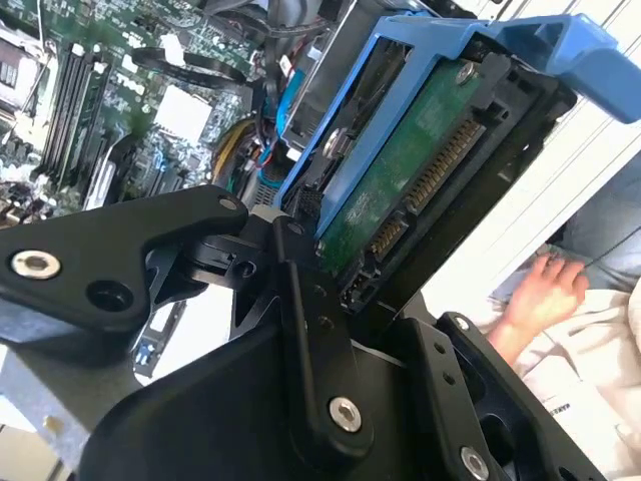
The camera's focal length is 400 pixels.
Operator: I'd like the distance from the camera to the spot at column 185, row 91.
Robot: 14.9 in.
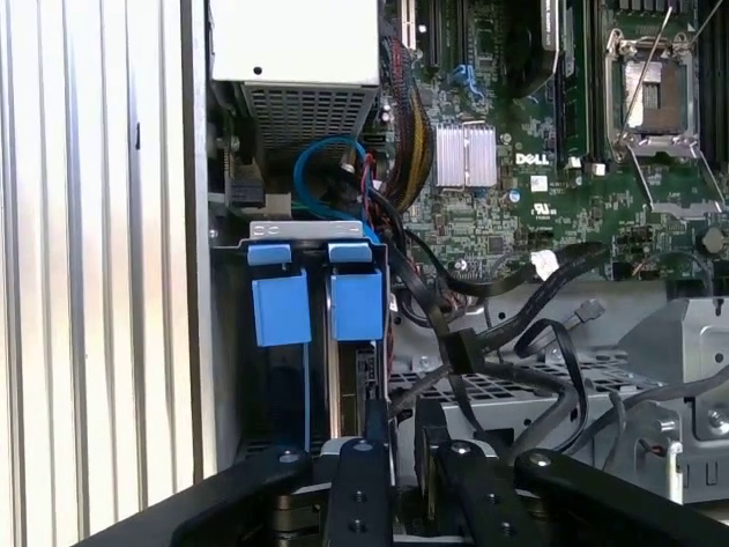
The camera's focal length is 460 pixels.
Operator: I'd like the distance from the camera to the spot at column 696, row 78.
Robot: 14.0 in.
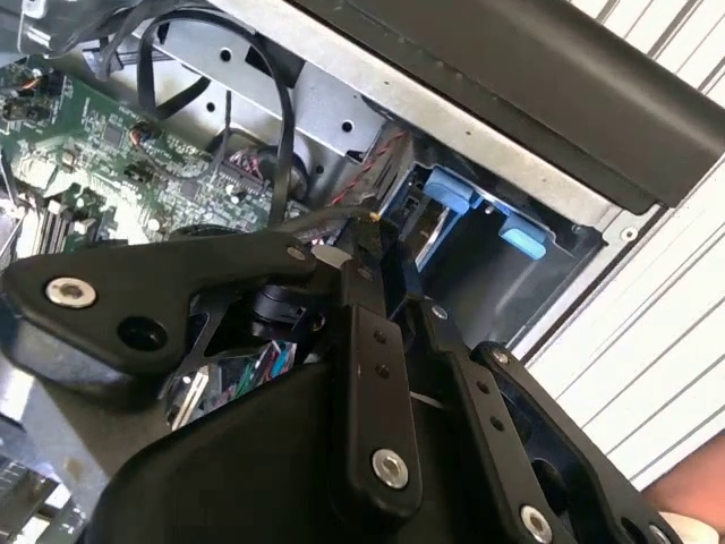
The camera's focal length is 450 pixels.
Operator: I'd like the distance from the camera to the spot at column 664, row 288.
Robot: 12.9 in.
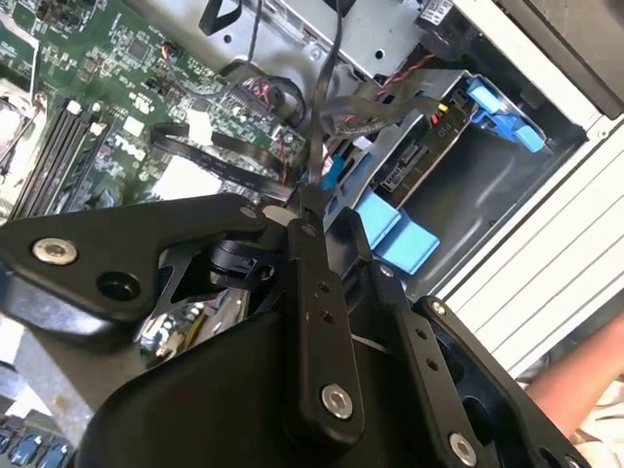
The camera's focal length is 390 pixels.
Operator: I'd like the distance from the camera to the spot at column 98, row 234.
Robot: 2.9 in.
